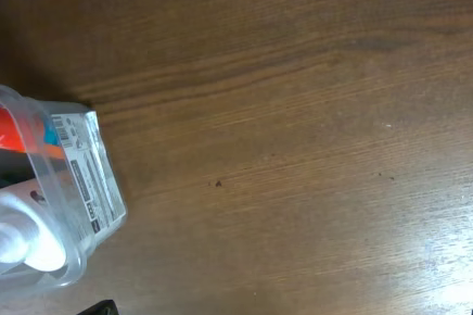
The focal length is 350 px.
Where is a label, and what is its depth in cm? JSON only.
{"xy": [75, 125], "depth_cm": 26.7}
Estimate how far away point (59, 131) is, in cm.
24.4
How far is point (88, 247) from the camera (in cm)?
23.8
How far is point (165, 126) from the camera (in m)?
0.303
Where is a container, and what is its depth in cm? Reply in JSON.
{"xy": [65, 158], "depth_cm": 24.1}
